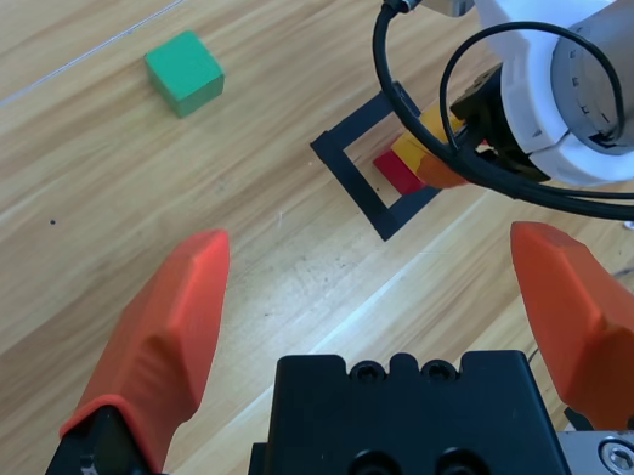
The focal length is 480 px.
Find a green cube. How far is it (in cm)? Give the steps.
Location: (186, 71)
Edges: (166, 43), (204, 102)
Apparent size = sqrt((204 - 166)^2 + (102 - 43)^2) = 70 px
Actual size: about 4.8 cm
Distance from the camera = focal length * actual size / apparent size = 480 * 4.8 / 70 = 32.9 cm
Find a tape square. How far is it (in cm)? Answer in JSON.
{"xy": [345, 162], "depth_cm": 40.4}
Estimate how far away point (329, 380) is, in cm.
7.6
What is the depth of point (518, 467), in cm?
6.2
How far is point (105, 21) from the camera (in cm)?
36.5
